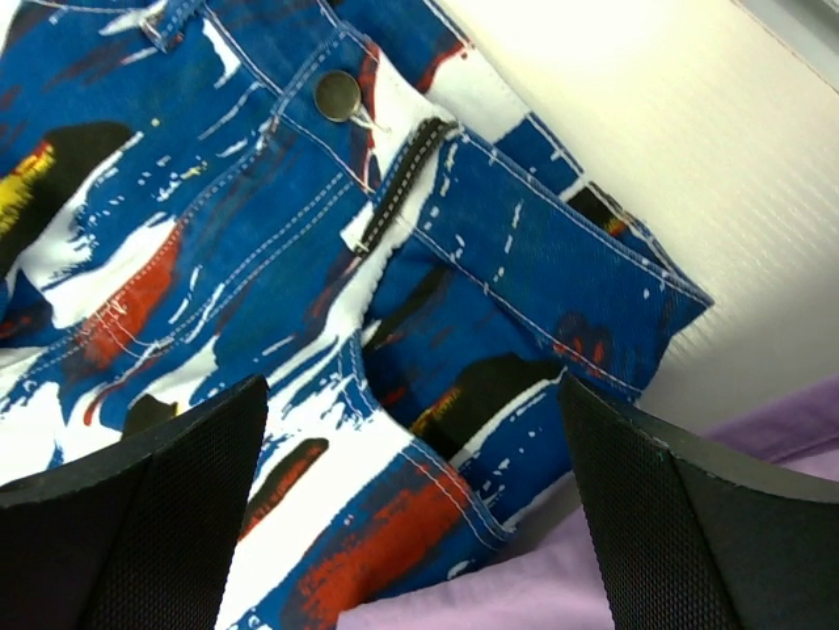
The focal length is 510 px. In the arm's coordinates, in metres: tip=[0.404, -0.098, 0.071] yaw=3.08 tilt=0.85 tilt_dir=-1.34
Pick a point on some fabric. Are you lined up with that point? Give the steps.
Fabric: at (412, 261)
Spot straight below the gripper: (452, 361)
Offset right in the image ≈ -0.011 m
Offset up in the image ≈ 0.037 m
Image right, in the arm's axes = (cos(yaw), sin(yaw)) = (cos(3.08), sin(3.08)) = (-0.998, 0.062)
Image up, in the arm's axes = (-sin(yaw), cos(yaw)) = (-0.062, -0.998)
Move = offset right · image right + offset up · image up = -0.011 · (-0.998, 0.062) + 0.037 · (-0.062, -0.998) = (0.009, -0.038) m
Target = tip + move = (0.404, -0.098) + (0.009, -0.038) = (0.413, -0.136) m
Distance to move = √(0.009² + (-0.038)²) = 0.039 m
Lined up (within 0.02 m)? 0.039 ≥ 0.02, so no
